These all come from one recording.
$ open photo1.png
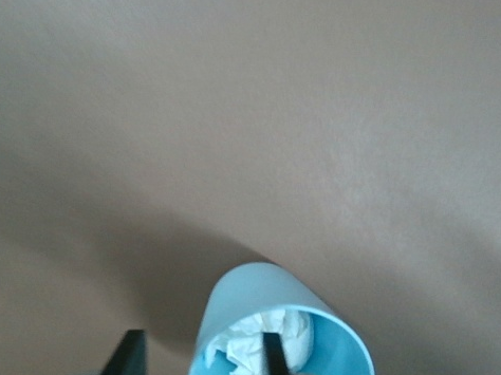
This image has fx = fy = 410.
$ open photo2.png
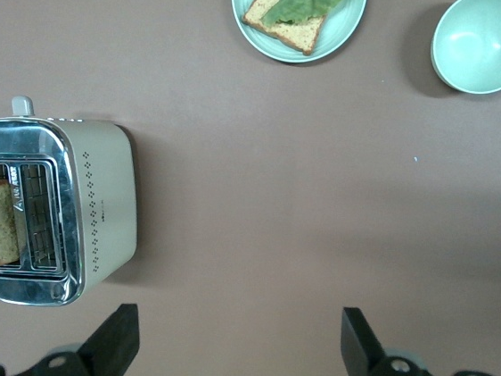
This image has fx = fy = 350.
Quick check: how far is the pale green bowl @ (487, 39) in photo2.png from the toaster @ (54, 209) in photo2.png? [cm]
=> 64.1 cm
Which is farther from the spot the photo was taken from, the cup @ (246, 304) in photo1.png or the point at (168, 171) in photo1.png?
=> the point at (168, 171) in photo1.png
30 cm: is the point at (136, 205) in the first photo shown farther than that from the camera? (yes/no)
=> no
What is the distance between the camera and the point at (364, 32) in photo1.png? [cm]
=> 21.8 cm
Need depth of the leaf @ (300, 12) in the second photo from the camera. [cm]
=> 49.8 cm
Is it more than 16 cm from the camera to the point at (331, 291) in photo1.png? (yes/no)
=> yes
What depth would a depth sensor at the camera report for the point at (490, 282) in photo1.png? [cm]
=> 24.2 cm
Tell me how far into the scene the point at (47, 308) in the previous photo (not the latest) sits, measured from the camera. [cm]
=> 22.3 cm
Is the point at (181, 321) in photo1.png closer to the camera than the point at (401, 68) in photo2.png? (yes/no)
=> yes
